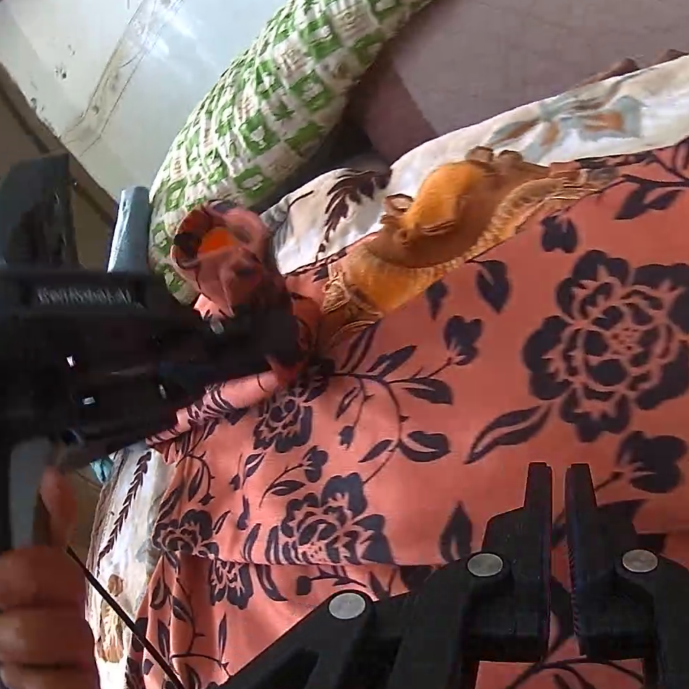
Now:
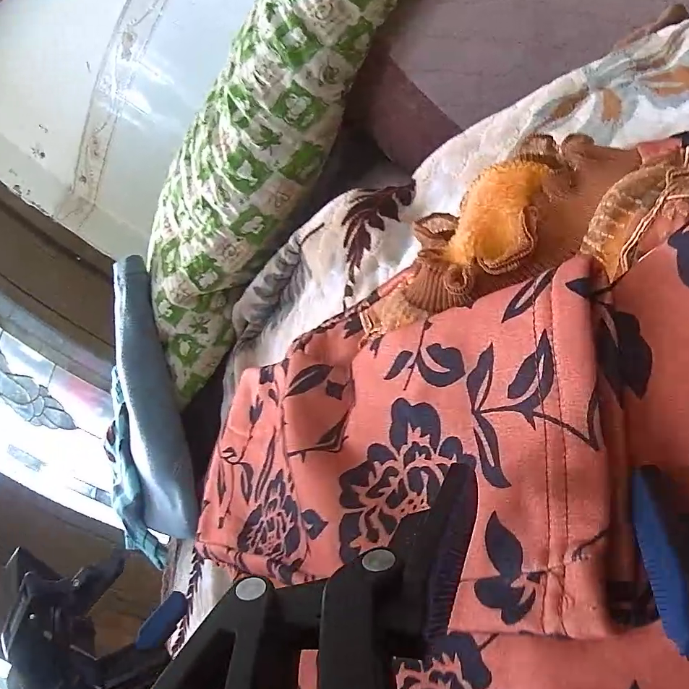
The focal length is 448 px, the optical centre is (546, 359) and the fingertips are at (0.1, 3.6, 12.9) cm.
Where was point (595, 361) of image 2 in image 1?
[473, 290]
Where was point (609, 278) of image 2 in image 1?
[498, 241]
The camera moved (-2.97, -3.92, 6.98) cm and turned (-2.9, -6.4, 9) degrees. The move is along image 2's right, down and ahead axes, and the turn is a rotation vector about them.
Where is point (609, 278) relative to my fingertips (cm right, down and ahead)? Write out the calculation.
Match in image 1: (498, 241)
Lens distortion: small
With the camera's turn undone = (498, 241) rotated by (2.9, 6.4, -9) degrees = (528, 223)
Disparity in x = 528 - 609 = -81 px
Pixels from centre = 528 - 546 = -18 px
Depth = (focal length * move right - pixels from centre * move ahead) / disparity = (448 * (-2.97) - (-18) * 6.98) / (-81) = (-1330.56 - (-125.64)) / (-81) = -1204.92 / (-81) = 14.9 cm
Right of the camera = (x - centre x) * depth / focal length = (609 - 546) * 14.9 / 448 = 2.1 cm
Down from the camera = (y - centre y) * depth / focal length = (278 - 359) * 14.9 / 448 = -2.7 cm
From the fingertips = (right, down, depth) - fingertips = (2.1, -2.7, 14.9) - (0.1, 3.6, 12.9) = (2.0, -6.3, 2.0) cm
Would the fingertips close on that exact spot? no
